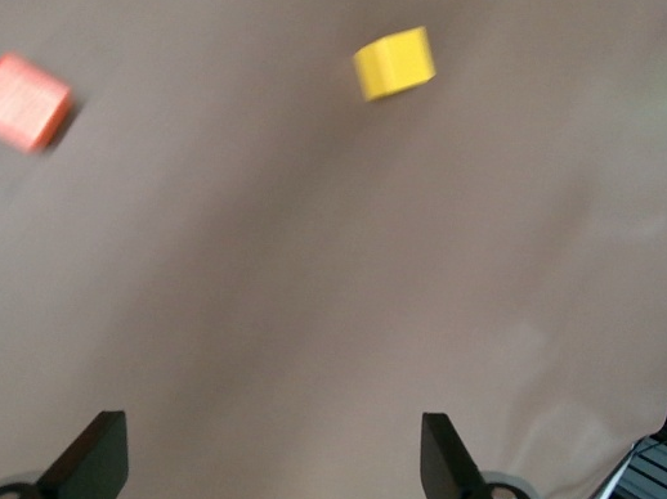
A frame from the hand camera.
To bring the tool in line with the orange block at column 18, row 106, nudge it left.
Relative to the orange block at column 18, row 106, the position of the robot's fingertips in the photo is lower.
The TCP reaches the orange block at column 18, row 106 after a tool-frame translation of 20.6 cm to the left, 14.0 cm up and 21.9 cm forward.
